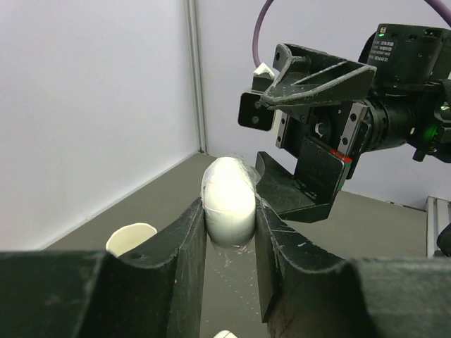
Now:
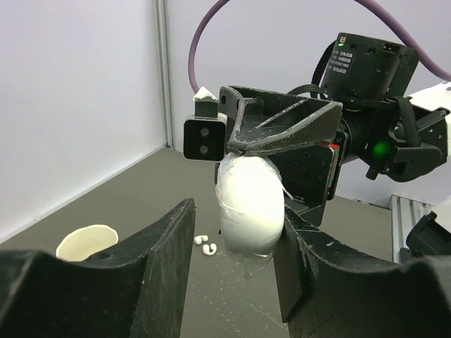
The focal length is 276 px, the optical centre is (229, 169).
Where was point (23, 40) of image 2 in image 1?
[77, 63]
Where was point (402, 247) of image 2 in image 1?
[436, 249]
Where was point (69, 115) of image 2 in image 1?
[114, 125]
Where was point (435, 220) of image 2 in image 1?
out of view
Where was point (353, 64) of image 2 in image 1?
moved
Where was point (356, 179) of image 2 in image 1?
[389, 181]
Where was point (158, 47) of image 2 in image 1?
[191, 58]
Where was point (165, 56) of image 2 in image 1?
[198, 66]
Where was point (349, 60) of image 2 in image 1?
moved
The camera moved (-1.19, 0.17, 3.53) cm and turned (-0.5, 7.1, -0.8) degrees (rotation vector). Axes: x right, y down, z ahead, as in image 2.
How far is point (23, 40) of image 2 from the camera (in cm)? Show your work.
Same point in image 1: (77, 63)
Lens distortion: small
With the camera's turn undone = (77, 63) rotated by (0.5, -7.1, 0.8) degrees = (30, 49)
Disparity in y = 49 − 40 = 9 px, too small to triangulate
Estimated depth ≈ 51.9 cm
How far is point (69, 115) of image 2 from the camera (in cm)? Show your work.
Same point in image 1: (114, 125)
Lens distortion: small
With the camera's turn undone = (114, 125) rotated by (0.5, -7.1, 0.8) degrees = (72, 118)
Disparity in x = 72 − 69 = 3 px, too small to triangulate
Estimated depth ≈ 63.8 cm
